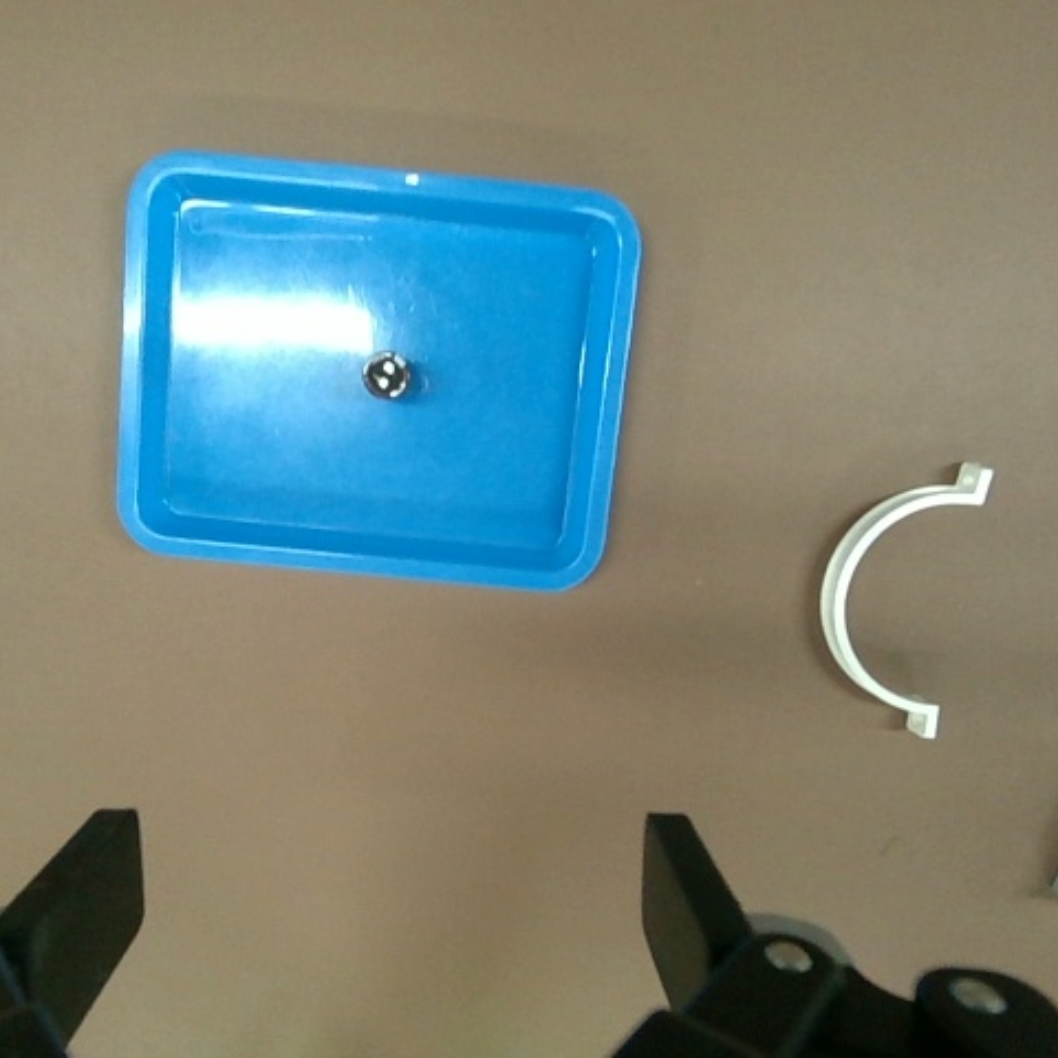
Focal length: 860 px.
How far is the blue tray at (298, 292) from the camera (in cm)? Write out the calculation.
Real size ≈ 33.2 cm
Edges: (124, 348), (620, 394)
Apparent size = √((620 - 124)² + (394 - 348)²) = 498 px
Distance from the camera = focal length × real size / apparent size = 860 × 33.2 / 498 = 57.3 cm
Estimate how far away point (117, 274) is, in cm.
58.1
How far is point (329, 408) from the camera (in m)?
0.595
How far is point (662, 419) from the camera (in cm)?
59.8
